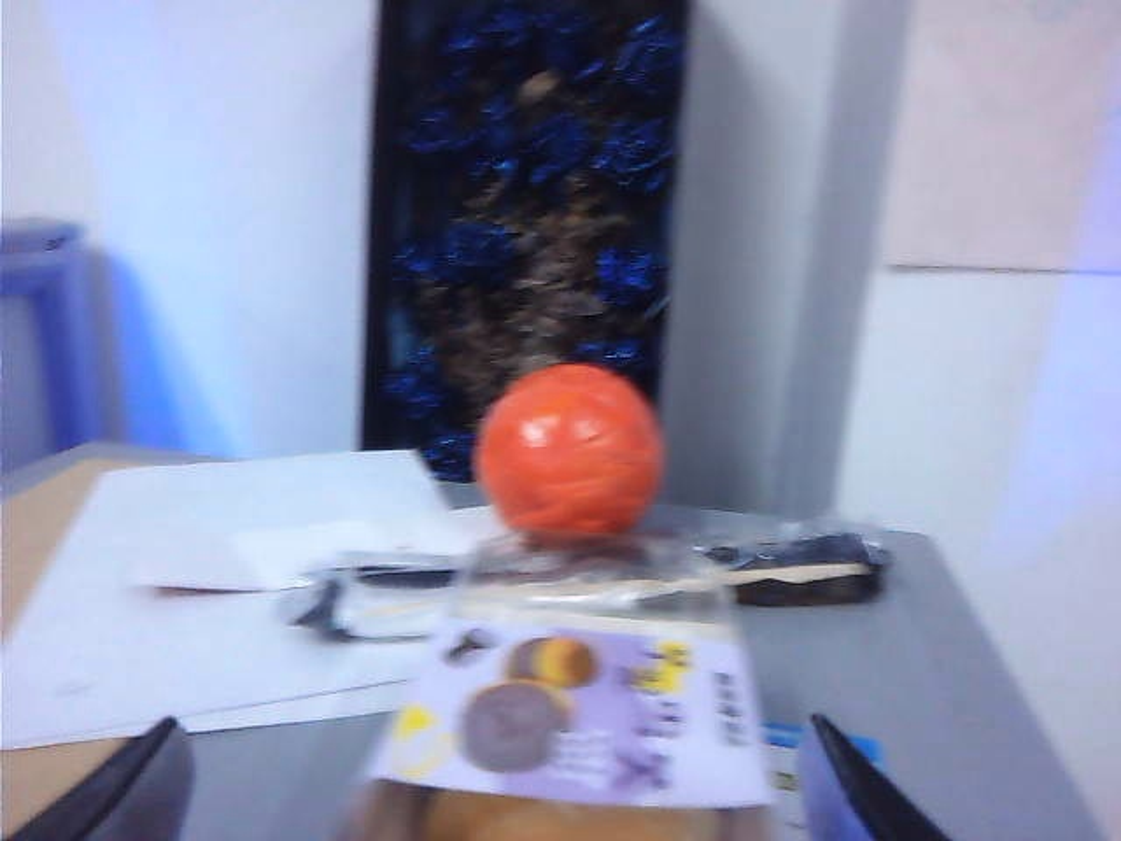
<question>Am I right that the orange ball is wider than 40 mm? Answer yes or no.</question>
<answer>yes</answer>
